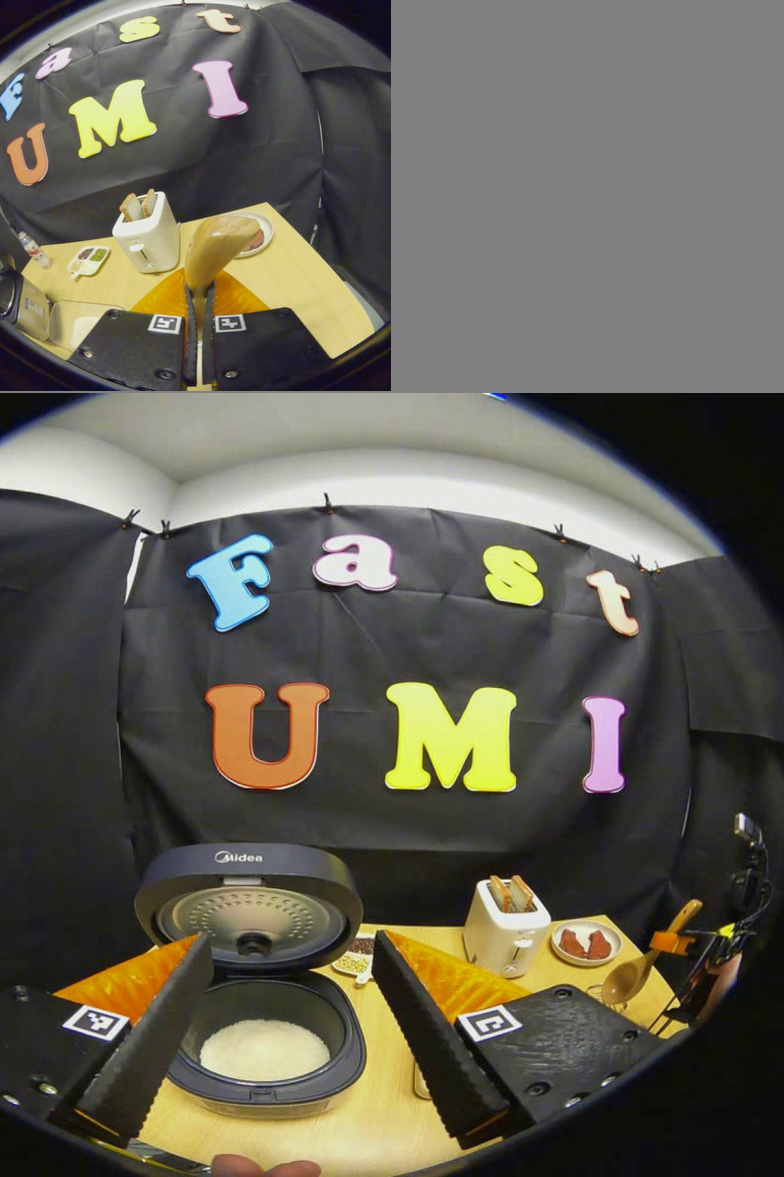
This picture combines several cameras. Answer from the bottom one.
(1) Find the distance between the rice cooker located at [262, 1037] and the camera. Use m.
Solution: 0.32 m
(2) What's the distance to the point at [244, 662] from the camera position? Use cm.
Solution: 74 cm
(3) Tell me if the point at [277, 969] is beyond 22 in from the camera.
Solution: no
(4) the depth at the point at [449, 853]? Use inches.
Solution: 33 in
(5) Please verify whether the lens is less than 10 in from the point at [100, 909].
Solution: no
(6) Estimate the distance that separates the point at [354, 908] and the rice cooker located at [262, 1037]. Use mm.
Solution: 282 mm
